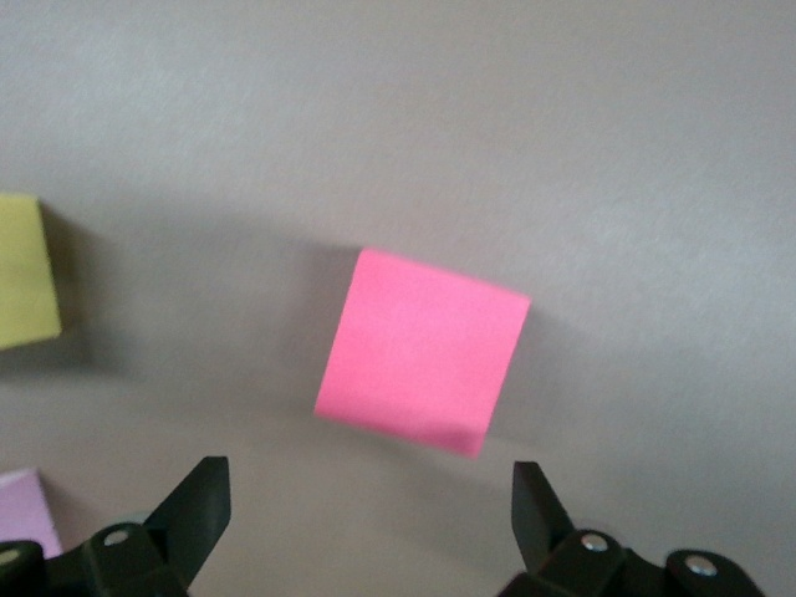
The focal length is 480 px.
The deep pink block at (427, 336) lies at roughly 16.1 centimeters from the camera.
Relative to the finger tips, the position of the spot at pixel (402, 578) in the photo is lower.
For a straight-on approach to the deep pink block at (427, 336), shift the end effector 1.9 centimeters right and 5.2 centimeters up.
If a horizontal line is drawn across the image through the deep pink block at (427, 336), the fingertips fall below it.
